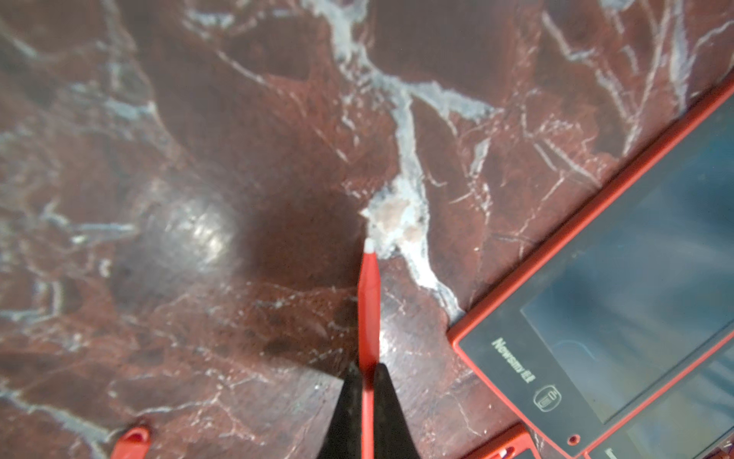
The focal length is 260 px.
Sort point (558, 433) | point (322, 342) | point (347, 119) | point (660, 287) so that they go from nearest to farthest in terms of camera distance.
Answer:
1. point (347, 119)
2. point (322, 342)
3. point (660, 287)
4. point (558, 433)

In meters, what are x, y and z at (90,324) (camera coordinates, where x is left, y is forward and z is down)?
(0.075, 0.070, 0.025)

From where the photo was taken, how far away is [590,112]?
0.081 meters

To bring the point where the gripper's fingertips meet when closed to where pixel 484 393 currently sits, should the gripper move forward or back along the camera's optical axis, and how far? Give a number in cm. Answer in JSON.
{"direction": "forward", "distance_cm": 2.4}

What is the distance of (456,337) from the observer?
9.7 cm

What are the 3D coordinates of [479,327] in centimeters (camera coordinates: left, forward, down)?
(-4.3, 9.7, 3.5)

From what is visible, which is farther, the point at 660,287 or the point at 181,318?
the point at 660,287

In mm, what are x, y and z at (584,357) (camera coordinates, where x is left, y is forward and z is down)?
(-102, 120, 57)

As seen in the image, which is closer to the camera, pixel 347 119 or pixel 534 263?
pixel 347 119

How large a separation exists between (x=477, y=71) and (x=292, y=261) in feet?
0.235

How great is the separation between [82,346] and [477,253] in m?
0.122

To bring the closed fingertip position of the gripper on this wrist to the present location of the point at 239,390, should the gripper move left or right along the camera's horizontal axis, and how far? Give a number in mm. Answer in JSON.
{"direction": "left", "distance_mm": 44}

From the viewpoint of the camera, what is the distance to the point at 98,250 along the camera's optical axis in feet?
0.211

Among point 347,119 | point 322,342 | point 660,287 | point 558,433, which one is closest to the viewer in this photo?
point 347,119

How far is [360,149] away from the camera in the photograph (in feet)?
0.229

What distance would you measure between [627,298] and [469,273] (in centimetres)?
8.1

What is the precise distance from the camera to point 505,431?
135mm

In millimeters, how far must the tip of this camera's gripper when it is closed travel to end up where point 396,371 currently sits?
14

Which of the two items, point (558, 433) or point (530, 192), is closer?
point (530, 192)

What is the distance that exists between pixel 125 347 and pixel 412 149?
3.88 inches

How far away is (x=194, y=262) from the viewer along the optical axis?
70 mm

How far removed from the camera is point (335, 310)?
0.281 feet

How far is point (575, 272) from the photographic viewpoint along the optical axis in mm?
99

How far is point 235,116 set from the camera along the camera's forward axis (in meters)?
0.061

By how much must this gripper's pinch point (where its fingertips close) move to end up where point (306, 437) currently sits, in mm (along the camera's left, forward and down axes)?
(24, 9, 29)

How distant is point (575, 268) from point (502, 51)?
0.259 feet

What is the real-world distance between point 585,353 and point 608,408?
56 mm
